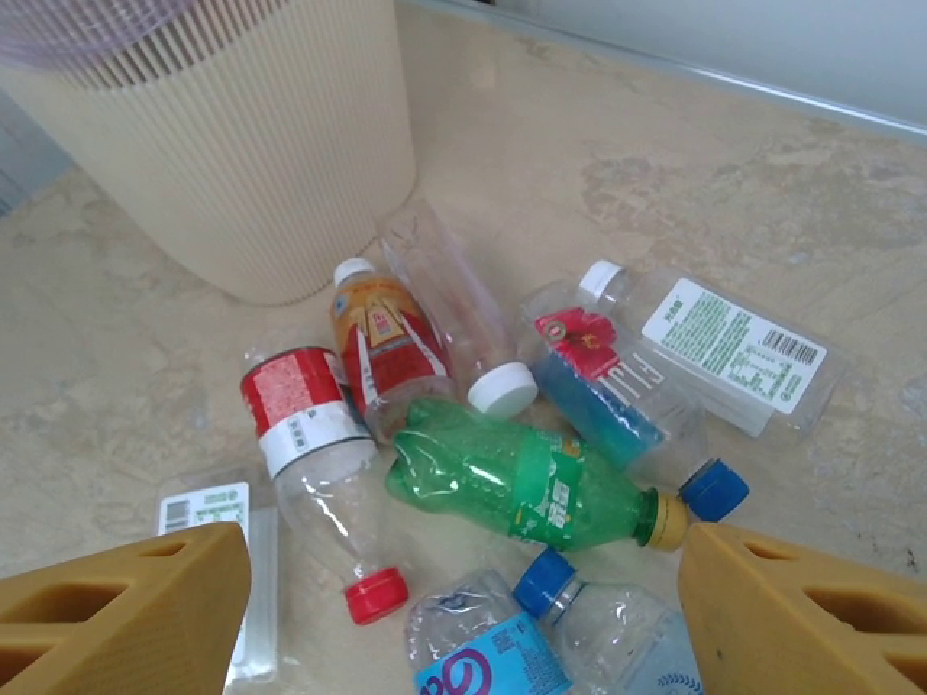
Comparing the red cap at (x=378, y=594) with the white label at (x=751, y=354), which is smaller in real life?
red cap

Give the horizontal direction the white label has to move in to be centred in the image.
left

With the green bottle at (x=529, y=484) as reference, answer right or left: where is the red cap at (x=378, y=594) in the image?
left

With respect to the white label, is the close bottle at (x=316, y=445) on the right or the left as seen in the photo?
left

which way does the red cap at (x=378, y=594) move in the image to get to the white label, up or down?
up

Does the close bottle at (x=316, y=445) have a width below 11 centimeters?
Yes

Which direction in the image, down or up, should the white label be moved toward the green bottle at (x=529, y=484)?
down

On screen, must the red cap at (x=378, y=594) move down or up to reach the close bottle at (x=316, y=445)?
up

